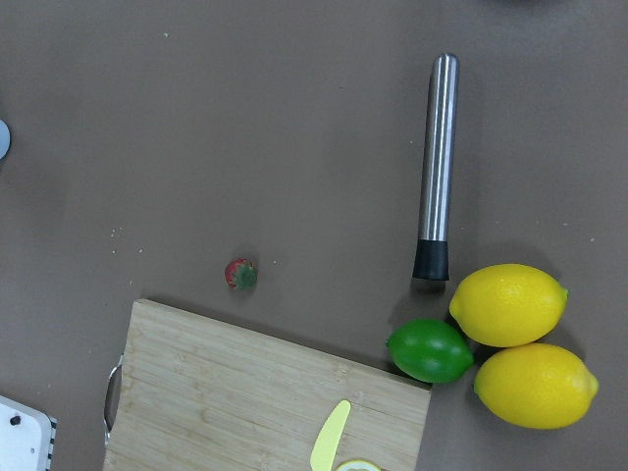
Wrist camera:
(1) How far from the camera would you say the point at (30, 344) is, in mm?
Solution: Roughly 568 mm.
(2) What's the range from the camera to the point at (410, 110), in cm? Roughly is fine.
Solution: 44 cm from the camera.
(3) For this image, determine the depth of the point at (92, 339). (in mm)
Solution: Maybe 540 mm.
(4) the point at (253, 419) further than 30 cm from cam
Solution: yes
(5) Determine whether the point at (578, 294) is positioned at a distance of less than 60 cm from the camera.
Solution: yes
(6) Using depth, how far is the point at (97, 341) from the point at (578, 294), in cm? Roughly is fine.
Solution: 51 cm
